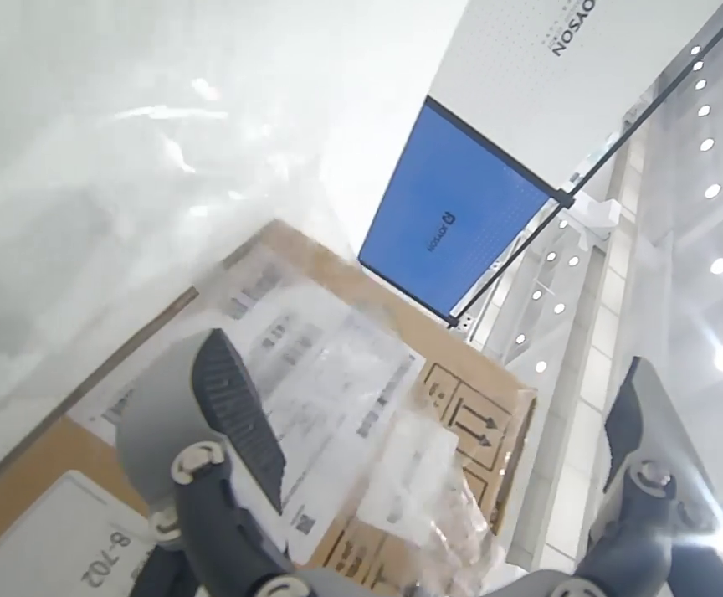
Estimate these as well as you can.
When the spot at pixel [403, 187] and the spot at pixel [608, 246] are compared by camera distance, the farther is the spot at pixel [608, 246].
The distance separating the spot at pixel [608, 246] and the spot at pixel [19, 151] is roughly 7.39 metres.
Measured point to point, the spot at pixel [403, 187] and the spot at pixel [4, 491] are 2.77 metres apart.
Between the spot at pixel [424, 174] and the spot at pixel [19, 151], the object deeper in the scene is the spot at pixel [424, 174].
